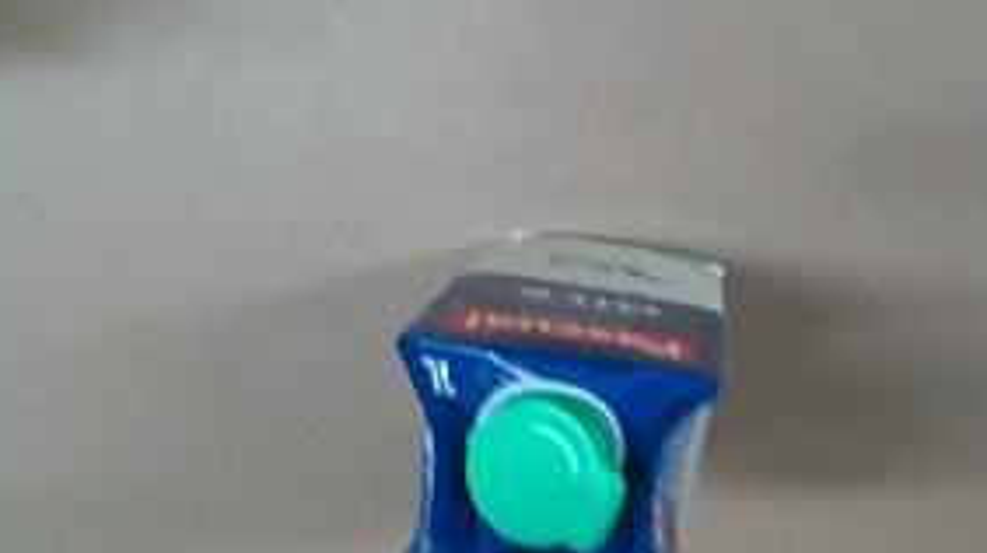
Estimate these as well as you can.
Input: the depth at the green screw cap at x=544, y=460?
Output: About 0.284 m from the camera.
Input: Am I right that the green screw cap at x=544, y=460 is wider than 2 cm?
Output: yes
